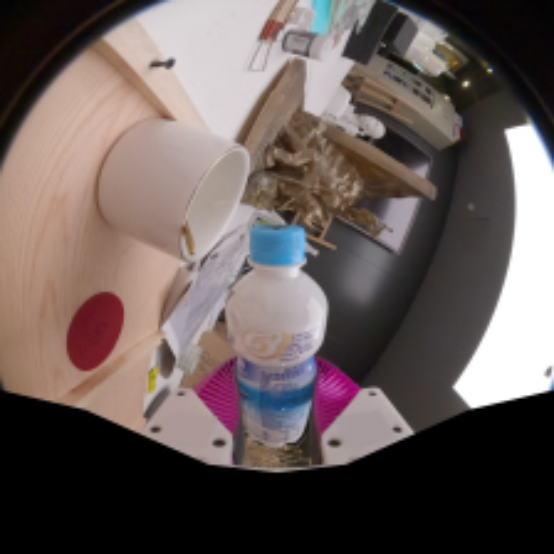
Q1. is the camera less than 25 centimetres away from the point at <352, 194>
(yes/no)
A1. no

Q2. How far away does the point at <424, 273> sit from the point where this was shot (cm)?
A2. 237.2 centimetres

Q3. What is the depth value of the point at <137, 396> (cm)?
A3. 29.2 centimetres

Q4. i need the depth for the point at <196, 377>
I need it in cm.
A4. 70.6 centimetres

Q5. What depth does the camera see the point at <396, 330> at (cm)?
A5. 252.5 centimetres

